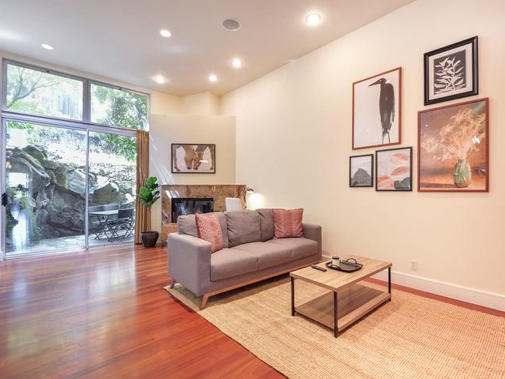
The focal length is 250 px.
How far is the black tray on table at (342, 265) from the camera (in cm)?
251.8
